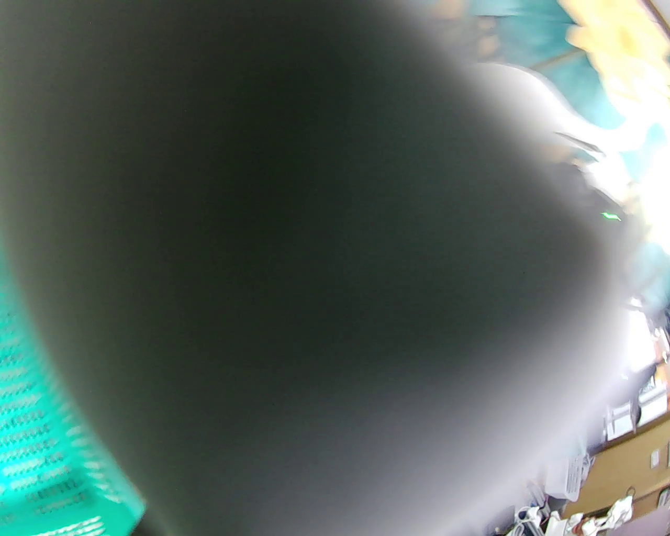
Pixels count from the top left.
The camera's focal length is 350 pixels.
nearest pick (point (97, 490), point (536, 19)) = point (97, 490)
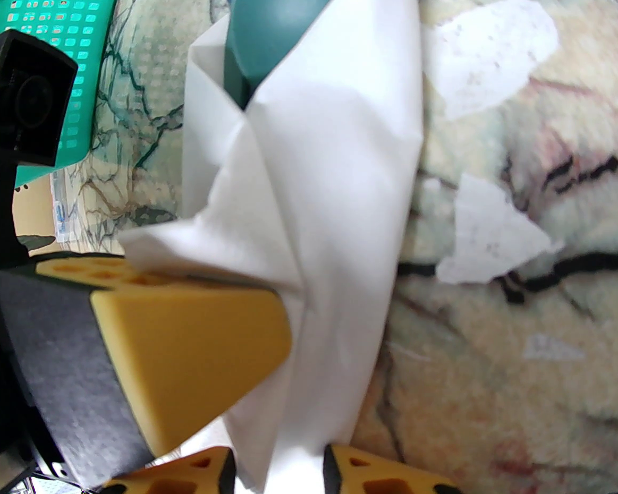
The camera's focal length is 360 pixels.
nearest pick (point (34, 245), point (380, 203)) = point (380, 203)
